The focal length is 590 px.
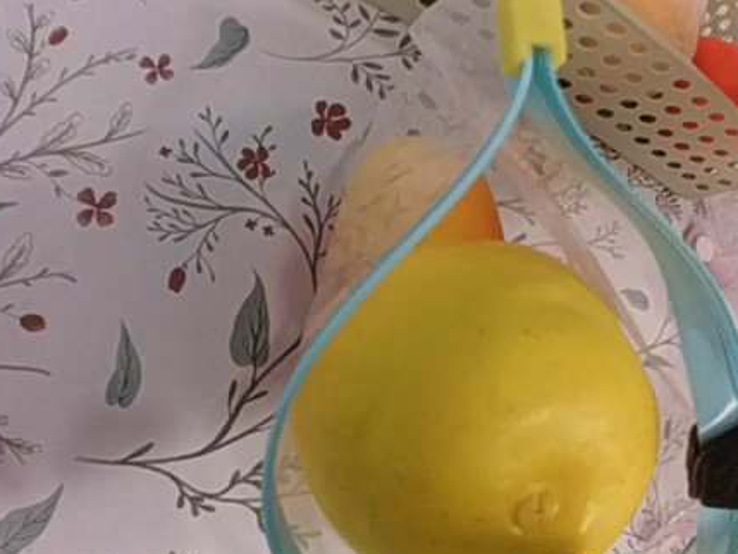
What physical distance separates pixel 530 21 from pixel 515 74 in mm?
12

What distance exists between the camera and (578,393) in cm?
9.1

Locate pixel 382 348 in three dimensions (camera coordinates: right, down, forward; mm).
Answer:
(2, 13, 104)

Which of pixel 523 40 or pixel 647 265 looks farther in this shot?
pixel 647 265

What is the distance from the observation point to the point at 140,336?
0.177 m

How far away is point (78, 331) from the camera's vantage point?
0.168 meters

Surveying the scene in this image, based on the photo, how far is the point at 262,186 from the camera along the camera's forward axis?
204 mm

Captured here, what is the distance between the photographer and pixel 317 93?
21.8 cm

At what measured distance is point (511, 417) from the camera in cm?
9.0

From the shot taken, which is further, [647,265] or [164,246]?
[647,265]

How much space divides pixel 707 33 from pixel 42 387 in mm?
430

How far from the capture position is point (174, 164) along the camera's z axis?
0.622 feet

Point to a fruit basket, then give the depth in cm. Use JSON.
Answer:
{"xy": [618, 61], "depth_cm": 22.3}

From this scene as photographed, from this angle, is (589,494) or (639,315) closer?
(589,494)

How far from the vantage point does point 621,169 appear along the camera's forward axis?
0.981 feet

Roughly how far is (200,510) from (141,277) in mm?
78

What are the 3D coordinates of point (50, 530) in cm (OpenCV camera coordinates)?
(-10.1, 7.9, 15.4)

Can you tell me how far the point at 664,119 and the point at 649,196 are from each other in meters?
0.068
